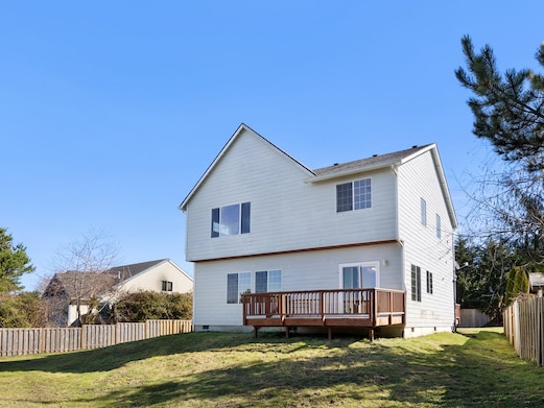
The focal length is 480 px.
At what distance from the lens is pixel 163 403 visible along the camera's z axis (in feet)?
33.3

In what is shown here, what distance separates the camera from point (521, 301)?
16553 mm

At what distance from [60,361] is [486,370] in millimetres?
15375

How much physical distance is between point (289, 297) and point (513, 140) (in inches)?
425

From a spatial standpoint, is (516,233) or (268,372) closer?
(516,233)

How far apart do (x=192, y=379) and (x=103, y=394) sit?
7.11ft

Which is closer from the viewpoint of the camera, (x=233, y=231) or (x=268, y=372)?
(x=268, y=372)

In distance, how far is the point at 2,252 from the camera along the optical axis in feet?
75.3

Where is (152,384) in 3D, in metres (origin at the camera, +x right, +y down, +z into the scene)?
(-3.03, 4.60, 12.28)

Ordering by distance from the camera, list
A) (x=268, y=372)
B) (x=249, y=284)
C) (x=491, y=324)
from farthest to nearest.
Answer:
(x=491, y=324) → (x=249, y=284) → (x=268, y=372)

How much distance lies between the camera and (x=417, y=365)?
1214 cm

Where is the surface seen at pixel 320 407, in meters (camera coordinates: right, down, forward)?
(0.87, 3.69, 8.80)

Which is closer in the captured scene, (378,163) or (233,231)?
(378,163)

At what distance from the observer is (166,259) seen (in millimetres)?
46373

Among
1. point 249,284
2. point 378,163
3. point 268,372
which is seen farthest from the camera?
point 249,284

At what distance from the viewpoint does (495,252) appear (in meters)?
10.4

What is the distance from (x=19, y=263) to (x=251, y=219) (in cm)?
1204

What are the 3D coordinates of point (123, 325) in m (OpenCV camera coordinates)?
(-8.03, 6.55, 26.03)

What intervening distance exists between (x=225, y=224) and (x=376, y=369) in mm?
11762

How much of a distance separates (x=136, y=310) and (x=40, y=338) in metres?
10.7

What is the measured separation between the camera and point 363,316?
50.0 ft

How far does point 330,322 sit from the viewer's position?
15874 millimetres

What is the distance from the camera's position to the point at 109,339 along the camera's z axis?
83.8 ft
